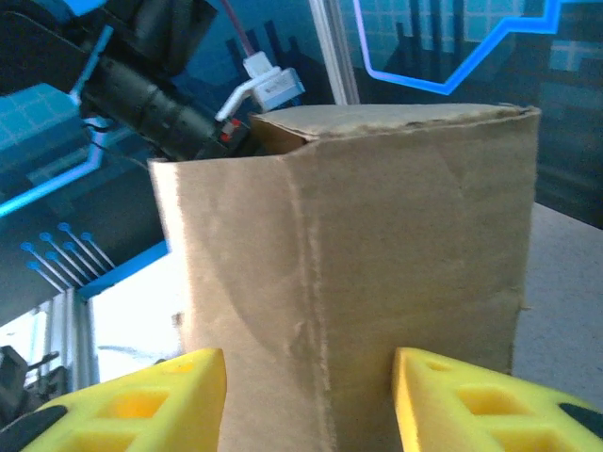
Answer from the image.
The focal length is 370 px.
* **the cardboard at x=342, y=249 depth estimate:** 8.2 centimetres
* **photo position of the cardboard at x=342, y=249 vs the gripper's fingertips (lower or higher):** higher
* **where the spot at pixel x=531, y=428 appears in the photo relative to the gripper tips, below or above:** below
